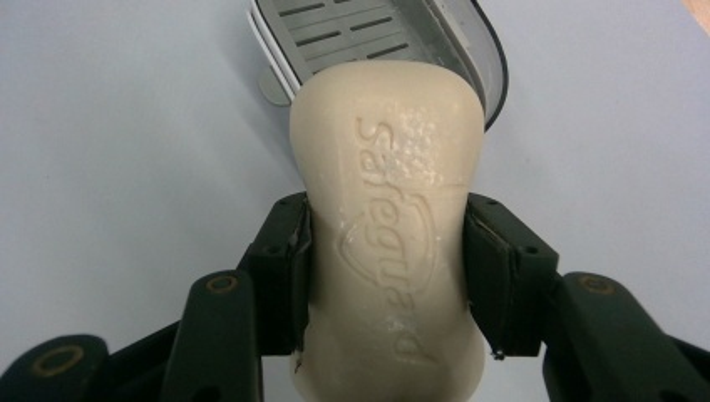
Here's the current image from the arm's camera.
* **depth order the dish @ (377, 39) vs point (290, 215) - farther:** the dish @ (377, 39)
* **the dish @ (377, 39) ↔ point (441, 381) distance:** 15 centimetres
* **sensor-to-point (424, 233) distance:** 8 centimetres
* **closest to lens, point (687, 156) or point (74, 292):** point (74, 292)
